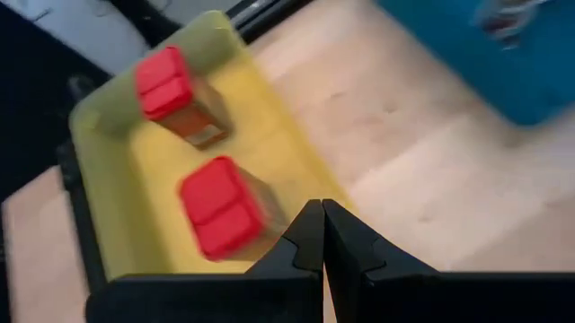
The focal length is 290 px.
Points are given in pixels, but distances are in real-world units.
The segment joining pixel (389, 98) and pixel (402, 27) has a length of 82 millimetres.
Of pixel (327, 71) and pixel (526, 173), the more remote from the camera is pixel (327, 71).
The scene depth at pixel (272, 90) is 309 millimetres.
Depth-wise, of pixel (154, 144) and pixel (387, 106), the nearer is pixel (387, 106).
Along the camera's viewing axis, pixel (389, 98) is 272 millimetres out.
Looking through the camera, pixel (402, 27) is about 292 millimetres away.
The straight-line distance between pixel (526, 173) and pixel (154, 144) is 352 millimetres.
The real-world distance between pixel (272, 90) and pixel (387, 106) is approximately 119 millimetres.
